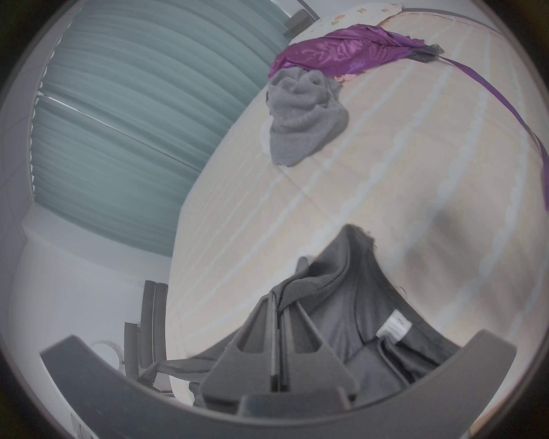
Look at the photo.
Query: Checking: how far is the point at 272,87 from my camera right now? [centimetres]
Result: roughly 21.4 cm
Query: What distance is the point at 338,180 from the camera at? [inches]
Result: roughly 7.7 in
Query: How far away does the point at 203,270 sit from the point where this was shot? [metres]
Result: roughly 0.414 m
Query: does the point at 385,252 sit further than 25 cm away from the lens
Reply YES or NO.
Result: NO
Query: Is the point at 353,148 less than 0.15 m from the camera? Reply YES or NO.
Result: NO
